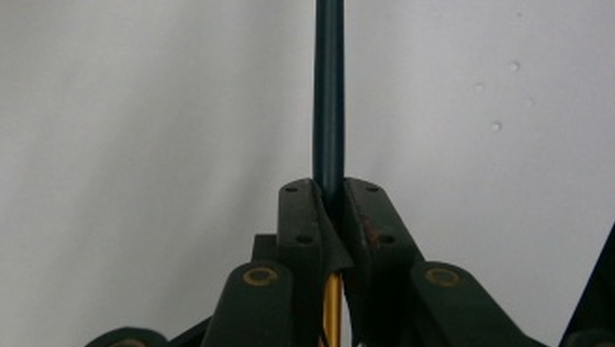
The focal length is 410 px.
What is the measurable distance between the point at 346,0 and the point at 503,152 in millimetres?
80

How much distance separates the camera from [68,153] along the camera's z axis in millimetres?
145

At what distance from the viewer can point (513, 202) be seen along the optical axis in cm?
15.4

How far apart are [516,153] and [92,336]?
6.84 inches

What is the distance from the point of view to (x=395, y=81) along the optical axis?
0.152m

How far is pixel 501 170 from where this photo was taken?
154 mm

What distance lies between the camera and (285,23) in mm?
150

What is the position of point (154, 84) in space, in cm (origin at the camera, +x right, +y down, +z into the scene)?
(-5.6, -3.3, 14.7)

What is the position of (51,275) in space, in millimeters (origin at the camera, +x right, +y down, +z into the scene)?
(-97, 38, 145)

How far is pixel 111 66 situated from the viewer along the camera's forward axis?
0.146 m

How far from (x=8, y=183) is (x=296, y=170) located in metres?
0.108

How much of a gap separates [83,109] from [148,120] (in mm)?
25

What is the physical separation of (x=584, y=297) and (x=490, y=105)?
3.99 inches

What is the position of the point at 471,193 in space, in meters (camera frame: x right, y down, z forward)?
(0.061, 0.007, 0.153)

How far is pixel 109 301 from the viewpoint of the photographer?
146 millimetres

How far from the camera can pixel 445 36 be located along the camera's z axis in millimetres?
153

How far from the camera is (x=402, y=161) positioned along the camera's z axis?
152mm

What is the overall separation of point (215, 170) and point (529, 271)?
4.86 inches
